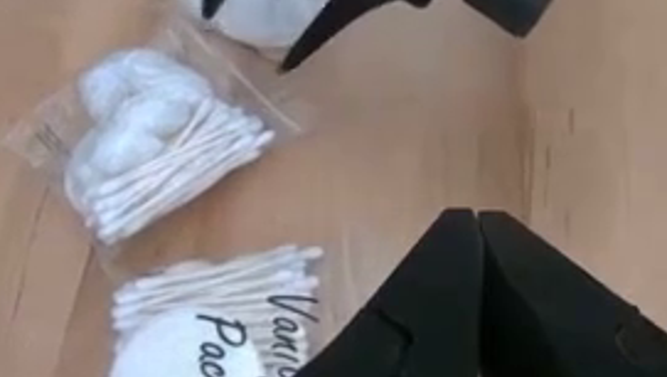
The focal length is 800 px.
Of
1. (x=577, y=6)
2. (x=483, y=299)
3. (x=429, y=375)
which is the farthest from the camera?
(x=577, y=6)

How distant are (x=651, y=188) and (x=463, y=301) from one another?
0.882ft

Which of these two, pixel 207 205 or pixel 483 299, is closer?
pixel 483 299

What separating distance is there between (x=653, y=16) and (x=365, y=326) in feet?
1.087

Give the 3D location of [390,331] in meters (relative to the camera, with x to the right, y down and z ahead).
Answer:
(0.005, 0.012, 0.071)

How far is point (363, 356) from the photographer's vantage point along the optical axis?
67 mm

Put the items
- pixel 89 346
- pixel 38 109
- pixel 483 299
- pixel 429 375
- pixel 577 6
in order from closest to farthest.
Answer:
pixel 429 375 < pixel 483 299 < pixel 89 346 < pixel 577 6 < pixel 38 109

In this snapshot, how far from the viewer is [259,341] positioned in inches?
11.79

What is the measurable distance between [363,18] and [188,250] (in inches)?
5.39

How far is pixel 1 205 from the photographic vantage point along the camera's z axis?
14.76 inches

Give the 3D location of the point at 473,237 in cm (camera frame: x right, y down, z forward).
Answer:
(1.7, 0.6, 9.4)

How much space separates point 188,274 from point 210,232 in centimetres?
2.7

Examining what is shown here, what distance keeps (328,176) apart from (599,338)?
0.926 ft

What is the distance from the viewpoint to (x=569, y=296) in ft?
0.253

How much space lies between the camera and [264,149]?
35.5 cm

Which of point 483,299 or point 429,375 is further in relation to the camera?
point 483,299

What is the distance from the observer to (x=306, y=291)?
310mm

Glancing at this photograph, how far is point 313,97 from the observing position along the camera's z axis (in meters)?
0.370

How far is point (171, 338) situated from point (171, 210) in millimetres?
58

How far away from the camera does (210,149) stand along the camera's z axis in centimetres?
34.7

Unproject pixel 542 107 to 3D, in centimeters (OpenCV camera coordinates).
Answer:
(9.3, -3.6, 34.4)

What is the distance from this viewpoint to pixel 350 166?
0.350 metres
